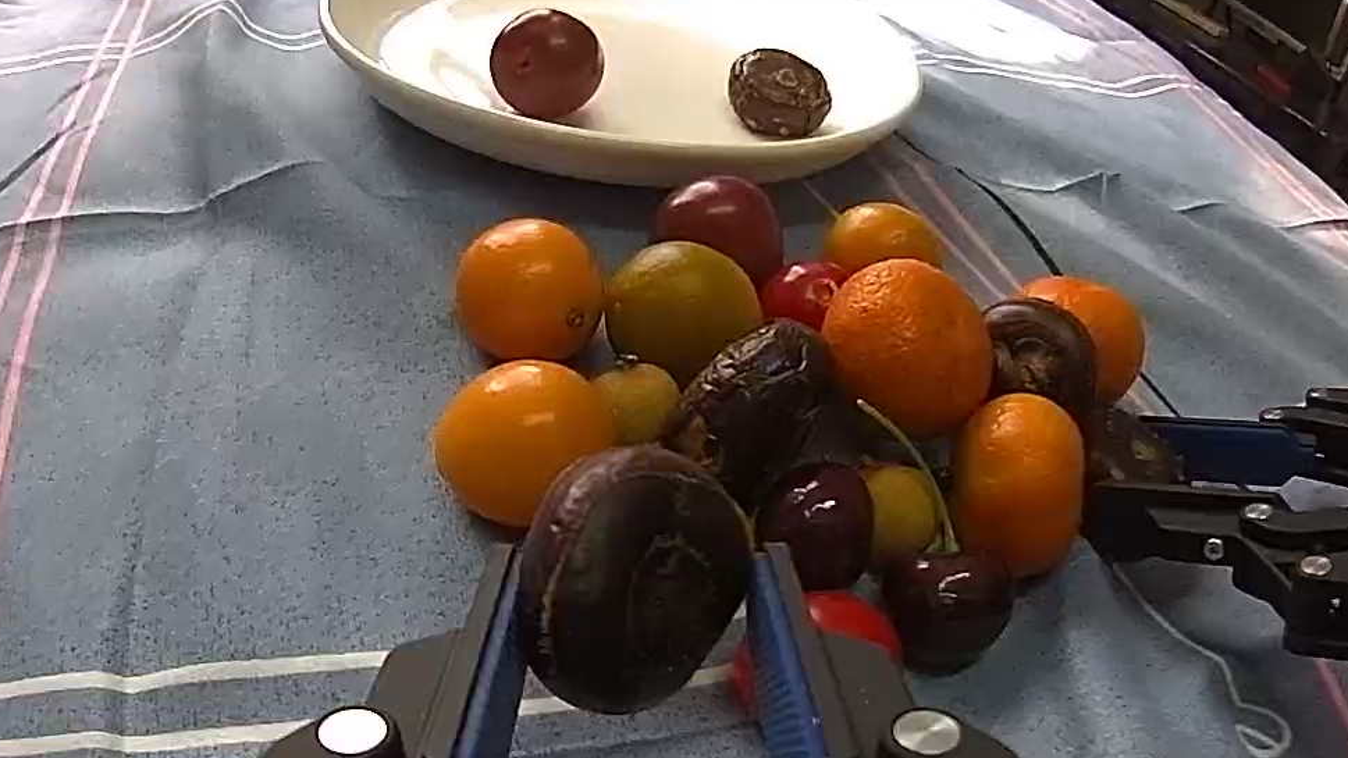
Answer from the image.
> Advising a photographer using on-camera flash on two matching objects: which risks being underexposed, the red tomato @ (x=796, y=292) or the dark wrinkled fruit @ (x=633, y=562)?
The red tomato
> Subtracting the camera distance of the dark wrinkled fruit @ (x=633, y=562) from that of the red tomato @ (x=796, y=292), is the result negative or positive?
Positive
